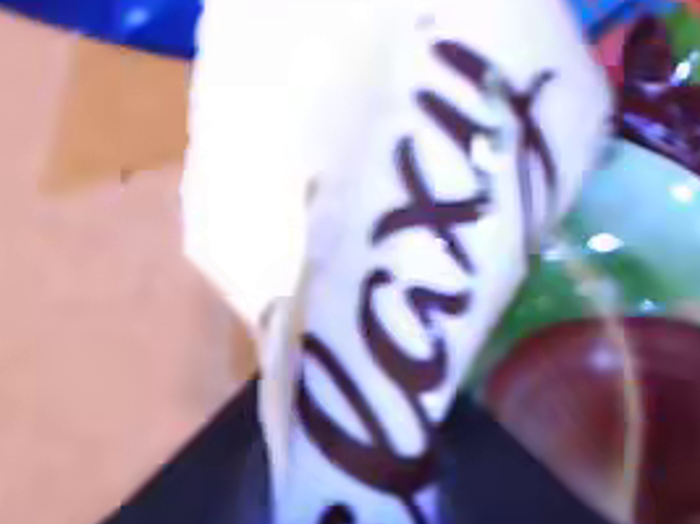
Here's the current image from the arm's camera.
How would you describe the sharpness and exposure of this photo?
It is blurry, and the brightest area is overexposed.
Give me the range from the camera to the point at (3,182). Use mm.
219mm
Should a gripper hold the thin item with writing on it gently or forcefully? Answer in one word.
Gently
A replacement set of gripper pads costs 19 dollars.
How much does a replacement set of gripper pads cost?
19 dollars
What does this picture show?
A blurry close-up shows a white item with dark, flowing lettering above a pale tan surface, with shiny green and reddish-brown shapes to the right and black shapes along the bottom.
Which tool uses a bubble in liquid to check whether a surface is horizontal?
A spirit level
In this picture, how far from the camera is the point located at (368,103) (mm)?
113mm
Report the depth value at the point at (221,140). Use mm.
114mm
